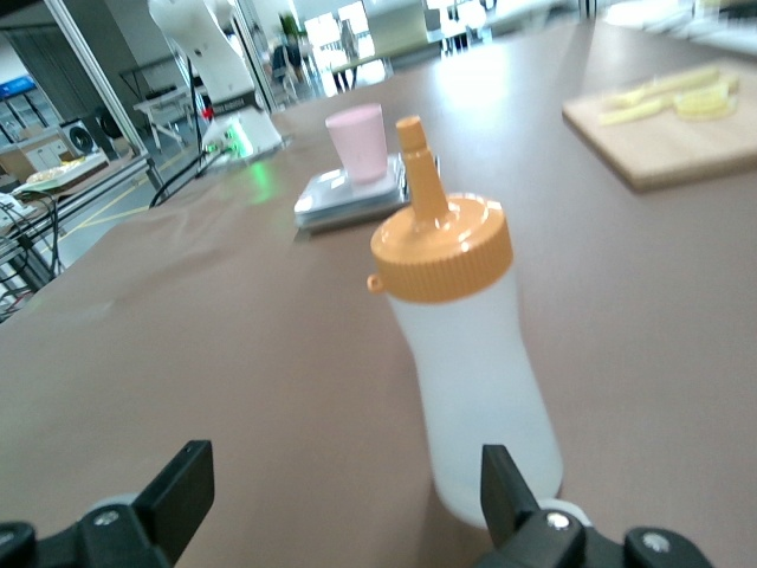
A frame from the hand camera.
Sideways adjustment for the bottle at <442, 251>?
About 3.1 cm right.

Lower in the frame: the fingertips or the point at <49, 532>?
In the frame, the point at <49, 532> appears lower than the fingertips.

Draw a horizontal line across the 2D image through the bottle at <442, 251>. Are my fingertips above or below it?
The fingertips appear below the bottle at <442, 251> in the 2D image.

